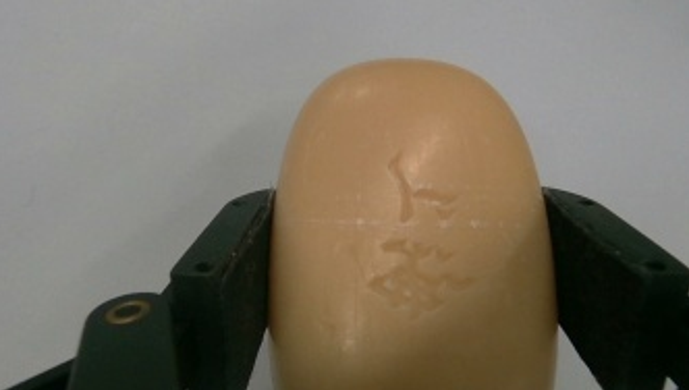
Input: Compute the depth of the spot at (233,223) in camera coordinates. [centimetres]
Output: 8.4cm
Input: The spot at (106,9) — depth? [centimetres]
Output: 18.2cm
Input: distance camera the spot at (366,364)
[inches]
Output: 2.8in
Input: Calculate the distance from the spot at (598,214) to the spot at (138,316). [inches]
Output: 3.2in
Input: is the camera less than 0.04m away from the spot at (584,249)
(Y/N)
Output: N
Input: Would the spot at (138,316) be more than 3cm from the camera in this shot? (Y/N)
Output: Y
